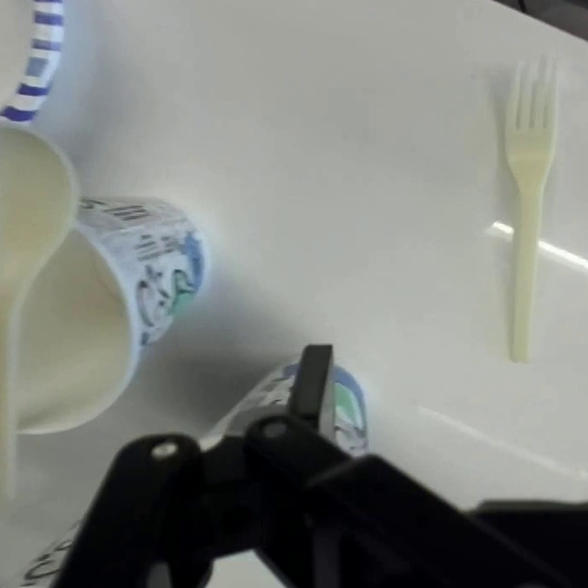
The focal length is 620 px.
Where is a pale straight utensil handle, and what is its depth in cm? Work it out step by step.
Location: (527, 231)
Opposite edges: (516, 361), (530, 194)
Size in the image = √((530 − 516)² + (361 − 194)²) = 168 px
True size ≈ 8.8 cm
Depth = focal length × true size / size in the image = 620 × 8.8 / 168 = 32.5 cm
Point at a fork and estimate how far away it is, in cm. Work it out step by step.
Location: (530, 105)
Opposite edges: (521, 361), (532, 70)
Size in the image = √((532 − 521)² + (361 − 70)²) = 291 px
True size ≈ 14.6 cm
Depth = focal length × true size / size in the image = 620 × 14.6 / 291 = 31.1 cm
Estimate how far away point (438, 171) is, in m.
0.31
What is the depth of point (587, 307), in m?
0.32
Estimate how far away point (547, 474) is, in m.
0.34
